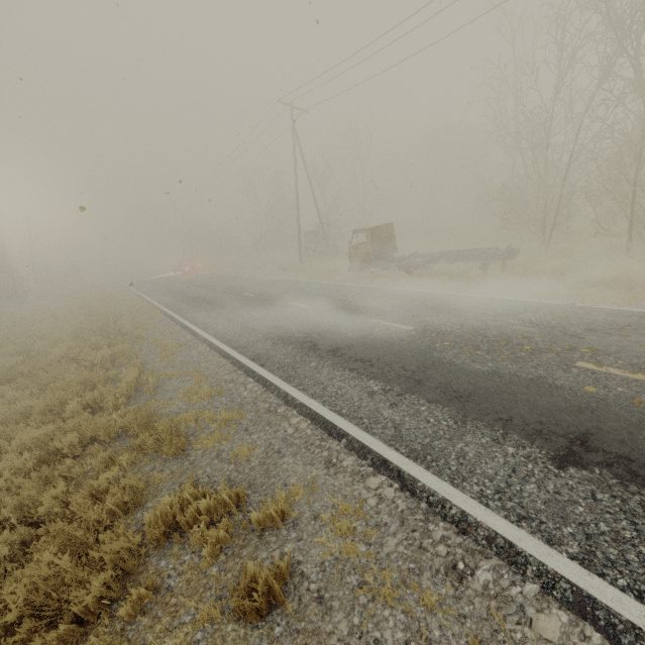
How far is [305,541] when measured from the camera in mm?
3579

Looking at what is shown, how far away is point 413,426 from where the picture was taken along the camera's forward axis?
4.80m

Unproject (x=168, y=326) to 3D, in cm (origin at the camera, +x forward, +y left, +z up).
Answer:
(1433, 684, -17)

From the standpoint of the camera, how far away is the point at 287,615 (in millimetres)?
2934

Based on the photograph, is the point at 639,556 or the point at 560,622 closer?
the point at 560,622

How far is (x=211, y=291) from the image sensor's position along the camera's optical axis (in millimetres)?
20149

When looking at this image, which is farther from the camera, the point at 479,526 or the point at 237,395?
the point at 237,395

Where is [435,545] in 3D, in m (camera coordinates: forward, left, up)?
(3.28, -1.15, -2.26)

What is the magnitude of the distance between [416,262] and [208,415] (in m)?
12.3

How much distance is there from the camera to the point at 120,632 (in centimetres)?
306

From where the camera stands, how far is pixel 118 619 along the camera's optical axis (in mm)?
3175

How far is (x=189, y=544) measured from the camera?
3793mm

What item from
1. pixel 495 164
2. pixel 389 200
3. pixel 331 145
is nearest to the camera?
pixel 495 164

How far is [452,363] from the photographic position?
20.5ft

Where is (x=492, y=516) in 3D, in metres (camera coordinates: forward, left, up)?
(3.32, -1.74, -1.99)

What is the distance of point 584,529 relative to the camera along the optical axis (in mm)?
3013

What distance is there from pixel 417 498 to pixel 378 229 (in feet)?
48.7

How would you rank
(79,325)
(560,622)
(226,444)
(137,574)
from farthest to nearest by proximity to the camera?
(79,325), (226,444), (137,574), (560,622)

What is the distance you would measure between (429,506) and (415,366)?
10.0ft

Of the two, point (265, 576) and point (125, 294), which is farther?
point (125, 294)

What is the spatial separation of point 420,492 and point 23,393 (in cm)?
1055
